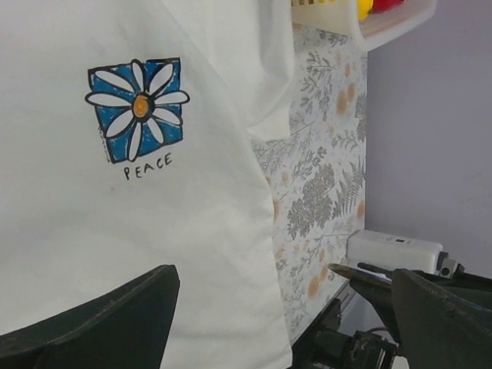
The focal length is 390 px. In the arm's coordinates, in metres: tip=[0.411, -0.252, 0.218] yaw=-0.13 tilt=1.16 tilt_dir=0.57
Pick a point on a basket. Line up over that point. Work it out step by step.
Basket: at (328, 9)
Going straight down, the gripper lands at: (22, 219)
Gap right in the picture: about 0.275 m
Gap up in the picture: about 0.175 m
Picture right, in the arm's axes = (cos(yaw), sin(yaw)) = (cos(-0.13), sin(-0.13)) = (0.992, -0.130)
Picture up, in the arm's axes = (-sin(yaw), cos(yaw)) = (0.130, 0.992)
Move = gap right * picture right + gap up * picture up = 0.275 * (0.992, -0.130) + 0.175 * (0.130, 0.992) = (0.296, 0.138) m
Target = tip + move = (0.411, -0.252) + (0.296, 0.138) = (0.707, -0.114) m
Length of the move = sqrt(0.296^2 + 0.138^2) = 0.327 m
Already lined up (within 0.02 m)? 0.327 >= 0.02, so no
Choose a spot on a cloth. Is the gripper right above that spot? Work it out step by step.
Cloth: at (120, 170)
Going straight down, the gripper lands at: (22, 219)
Gap right in the picture: about 0.073 m
Gap up in the picture: about 0.025 m
Picture right, in the arm's axes = (cos(yaw), sin(yaw)) = (cos(-0.13), sin(-0.13)) = (0.992, -0.130)
Picture up, in the arm's axes = (-sin(yaw), cos(yaw)) = (0.130, 0.992)
Move = gap right * picture right + gap up * picture up = 0.073 * (0.992, -0.130) + 0.025 * (0.130, 0.992) = (0.076, 0.015) m
Target = tip + move = (0.411, -0.252) + (0.076, 0.015) = (0.487, -0.237) m
Length of the move = sqrt(0.076^2 + 0.015^2) = 0.077 m
Lined up (within 0.02 m)? 0.077 >= 0.02, so no
